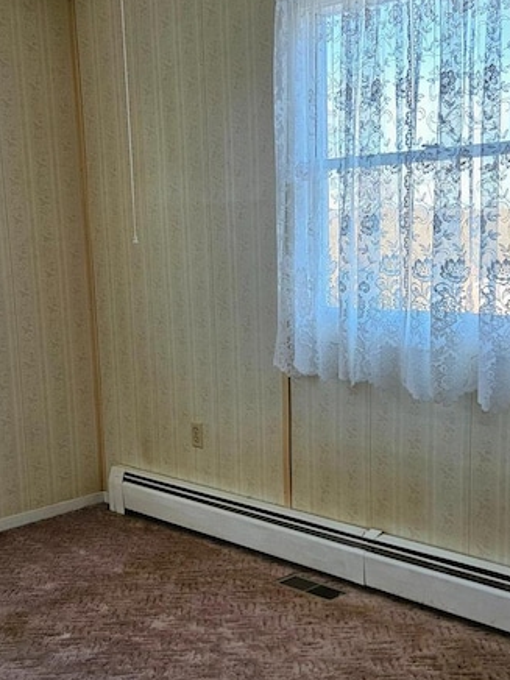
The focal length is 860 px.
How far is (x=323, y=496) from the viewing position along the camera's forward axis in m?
3.46

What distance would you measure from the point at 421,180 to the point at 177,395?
1681 mm

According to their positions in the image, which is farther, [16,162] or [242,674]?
[16,162]

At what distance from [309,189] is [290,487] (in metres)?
1.23

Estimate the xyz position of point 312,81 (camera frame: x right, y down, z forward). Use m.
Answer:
(0.21, -0.92, 3.14)

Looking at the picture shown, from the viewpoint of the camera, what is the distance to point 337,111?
10.0 ft

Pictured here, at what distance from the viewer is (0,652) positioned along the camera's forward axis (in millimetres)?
2845

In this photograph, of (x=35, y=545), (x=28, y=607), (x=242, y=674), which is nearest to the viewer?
(x=242, y=674)

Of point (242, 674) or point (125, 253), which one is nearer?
point (242, 674)

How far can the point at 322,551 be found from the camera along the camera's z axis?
3.34 m

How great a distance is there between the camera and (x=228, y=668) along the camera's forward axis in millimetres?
2663

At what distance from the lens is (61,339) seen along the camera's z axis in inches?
169

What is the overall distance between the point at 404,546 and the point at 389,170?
4.42 ft

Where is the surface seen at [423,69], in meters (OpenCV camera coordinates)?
(0.54, -0.87, 2.80)

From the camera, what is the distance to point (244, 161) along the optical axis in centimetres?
356

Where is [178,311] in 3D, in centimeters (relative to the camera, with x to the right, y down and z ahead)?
(-34, -13, 394)

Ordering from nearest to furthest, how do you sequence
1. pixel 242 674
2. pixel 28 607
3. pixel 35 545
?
pixel 242 674
pixel 28 607
pixel 35 545

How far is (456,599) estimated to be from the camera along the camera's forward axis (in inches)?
114

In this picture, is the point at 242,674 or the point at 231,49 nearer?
the point at 242,674

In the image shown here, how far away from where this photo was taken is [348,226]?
10.0 ft

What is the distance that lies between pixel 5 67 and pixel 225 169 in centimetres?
118

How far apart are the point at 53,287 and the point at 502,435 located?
93.0 inches

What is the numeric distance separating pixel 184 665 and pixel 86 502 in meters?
1.82
